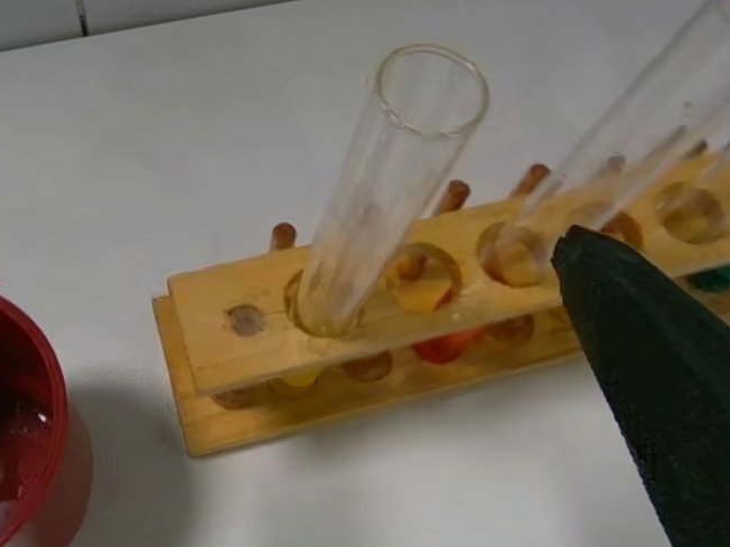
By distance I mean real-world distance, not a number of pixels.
**Question:** Next, the distance between the spot at pixel <188, 386> and the spot at pixel <340, 0>. Write numbers in words.
**Answer:** twenty-four centimetres

**Question:** Could you tell me how far apart the spot at pixel <52, 168> and the spot at pixel <222, 285> really are? Write numbers in words.
**Answer:** sixteen centimetres

**Question:** How far are the spot at pixel <269, 205> and the spot at pixel <311, 90> from each other? Write numbers in words.
**Answer:** seven centimetres

